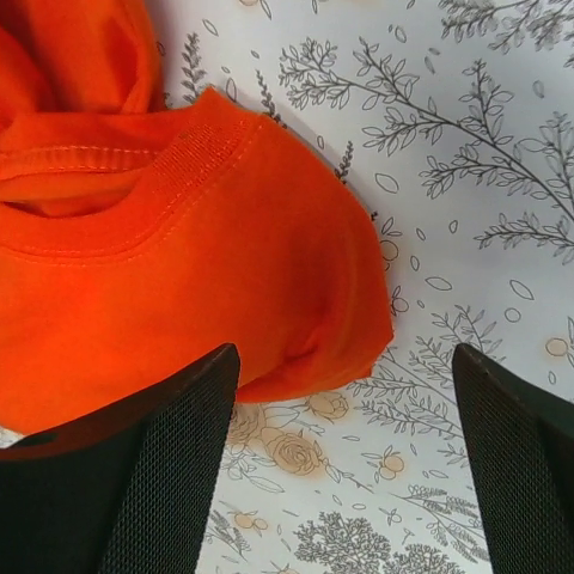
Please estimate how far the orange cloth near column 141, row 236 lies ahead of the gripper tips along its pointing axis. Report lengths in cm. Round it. 5
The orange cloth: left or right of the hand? left
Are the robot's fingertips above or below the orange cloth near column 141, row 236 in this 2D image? below
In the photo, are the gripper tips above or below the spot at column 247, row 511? above
